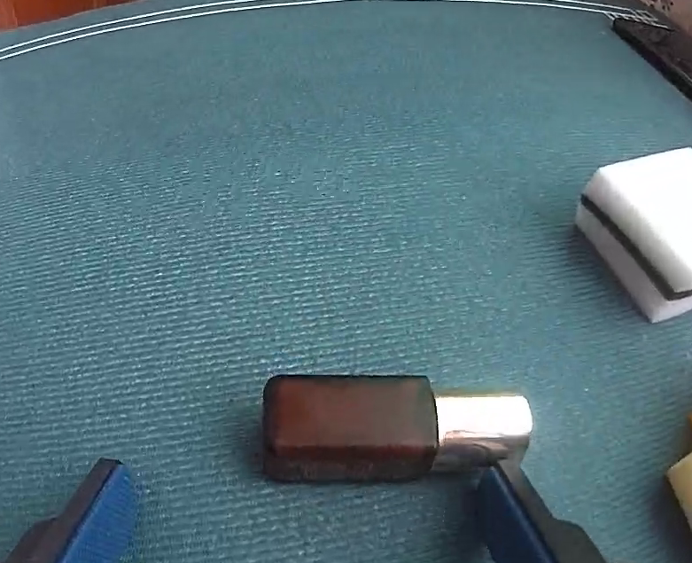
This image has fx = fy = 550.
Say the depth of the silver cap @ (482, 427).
11.1 cm.

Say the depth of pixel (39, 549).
7.2 cm.

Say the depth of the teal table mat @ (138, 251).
16.1 cm.

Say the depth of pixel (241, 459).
12.0 cm.

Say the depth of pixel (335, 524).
11.2 cm.

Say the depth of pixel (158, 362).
13.6 cm.

